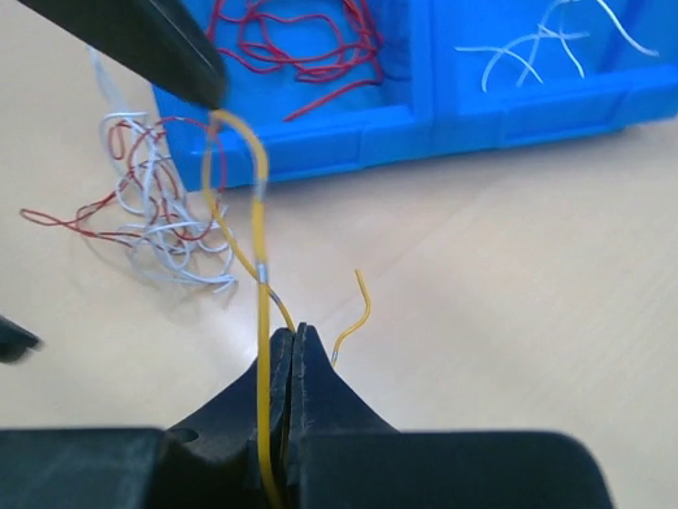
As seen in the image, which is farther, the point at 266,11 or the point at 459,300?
the point at 266,11

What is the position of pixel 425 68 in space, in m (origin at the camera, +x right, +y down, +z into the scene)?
(0.046, -0.100, 0.280)

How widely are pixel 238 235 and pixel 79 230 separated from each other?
10.9 cm

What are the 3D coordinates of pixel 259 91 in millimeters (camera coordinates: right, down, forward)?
(-61, -123, 389)

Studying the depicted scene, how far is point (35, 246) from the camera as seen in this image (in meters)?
0.33

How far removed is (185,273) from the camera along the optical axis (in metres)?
0.31

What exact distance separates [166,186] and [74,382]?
0.465ft

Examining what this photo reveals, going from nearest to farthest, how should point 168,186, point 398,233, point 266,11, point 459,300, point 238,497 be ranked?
point 238,497 < point 459,300 < point 398,233 < point 168,186 < point 266,11

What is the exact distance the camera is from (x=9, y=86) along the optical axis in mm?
418

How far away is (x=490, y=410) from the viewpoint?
25.6 cm

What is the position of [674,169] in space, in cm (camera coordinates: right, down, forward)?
(21.0, -5.3, 33.1)

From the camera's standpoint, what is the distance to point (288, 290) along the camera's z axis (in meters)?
0.30

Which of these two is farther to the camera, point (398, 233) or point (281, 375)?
point (398, 233)

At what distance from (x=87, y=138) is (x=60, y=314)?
14.9 centimetres

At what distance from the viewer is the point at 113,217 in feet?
1.10

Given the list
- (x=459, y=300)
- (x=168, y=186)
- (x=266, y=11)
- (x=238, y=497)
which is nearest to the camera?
(x=238, y=497)

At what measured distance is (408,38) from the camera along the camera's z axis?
28.0cm

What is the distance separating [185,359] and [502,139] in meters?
0.23

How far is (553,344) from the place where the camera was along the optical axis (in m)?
0.27

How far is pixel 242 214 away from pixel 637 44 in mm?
263

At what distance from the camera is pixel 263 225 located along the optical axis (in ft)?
1.07

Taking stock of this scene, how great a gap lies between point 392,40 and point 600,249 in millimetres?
176

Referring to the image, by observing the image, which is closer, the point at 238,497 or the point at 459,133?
the point at 238,497
